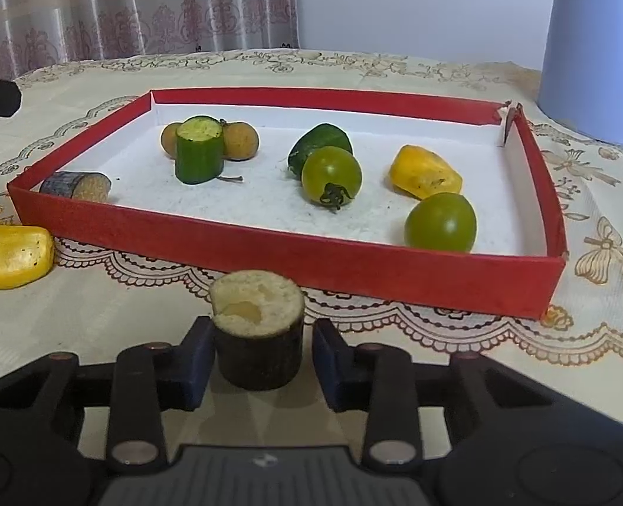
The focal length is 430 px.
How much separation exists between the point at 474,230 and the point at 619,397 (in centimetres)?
10.3

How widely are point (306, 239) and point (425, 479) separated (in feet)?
0.425

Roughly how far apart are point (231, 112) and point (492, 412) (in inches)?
13.31

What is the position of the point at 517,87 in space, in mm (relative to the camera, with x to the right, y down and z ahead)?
(253, -191, 460)

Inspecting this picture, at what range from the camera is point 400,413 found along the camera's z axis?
7.0 cm

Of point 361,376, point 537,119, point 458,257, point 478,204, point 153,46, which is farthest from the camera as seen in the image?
point 153,46

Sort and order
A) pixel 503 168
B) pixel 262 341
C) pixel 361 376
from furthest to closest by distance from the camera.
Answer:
pixel 503 168
pixel 262 341
pixel 361 376

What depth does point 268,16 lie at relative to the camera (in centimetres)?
124.2

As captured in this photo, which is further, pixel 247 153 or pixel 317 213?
pixel 247 153

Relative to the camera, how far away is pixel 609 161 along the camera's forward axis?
31.3cm

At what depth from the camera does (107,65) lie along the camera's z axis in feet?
2.098

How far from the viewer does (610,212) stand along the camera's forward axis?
0.247m

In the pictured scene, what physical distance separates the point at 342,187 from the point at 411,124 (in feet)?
0.397

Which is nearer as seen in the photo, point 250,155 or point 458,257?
point 458,257

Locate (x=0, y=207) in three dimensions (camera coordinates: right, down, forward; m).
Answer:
(-0.235, -0.031, 0.272)

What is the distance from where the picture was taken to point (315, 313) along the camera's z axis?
19.4 cm

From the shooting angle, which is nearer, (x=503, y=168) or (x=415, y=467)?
(x=415, y=467)

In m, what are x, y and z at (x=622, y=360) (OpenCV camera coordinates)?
(0.140, 0.050, 0.157)

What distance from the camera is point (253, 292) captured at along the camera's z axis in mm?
155

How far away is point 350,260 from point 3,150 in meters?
0.396

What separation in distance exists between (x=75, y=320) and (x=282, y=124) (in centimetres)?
23.1

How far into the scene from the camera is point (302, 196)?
26.8cm

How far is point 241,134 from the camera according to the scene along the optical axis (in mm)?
290
